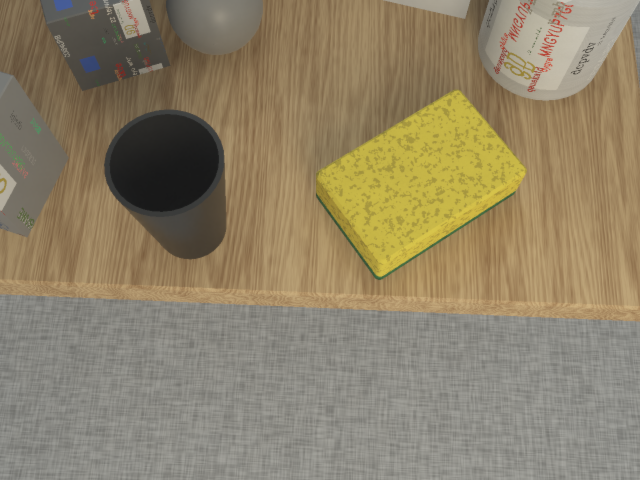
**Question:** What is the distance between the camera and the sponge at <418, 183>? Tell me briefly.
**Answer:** Depth: 475 millimetres.

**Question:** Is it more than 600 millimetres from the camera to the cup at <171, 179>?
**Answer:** No.

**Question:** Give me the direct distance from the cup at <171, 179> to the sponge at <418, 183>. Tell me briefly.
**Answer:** The distance is about 157 millimetres.

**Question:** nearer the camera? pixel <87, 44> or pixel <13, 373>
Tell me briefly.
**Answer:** Pixel <87, 44>, it seems.

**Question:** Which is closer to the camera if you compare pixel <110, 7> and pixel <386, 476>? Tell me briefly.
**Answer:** Pixel <110, 7> is closer.

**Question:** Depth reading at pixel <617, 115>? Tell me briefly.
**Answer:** Roughly 532 millimetres.

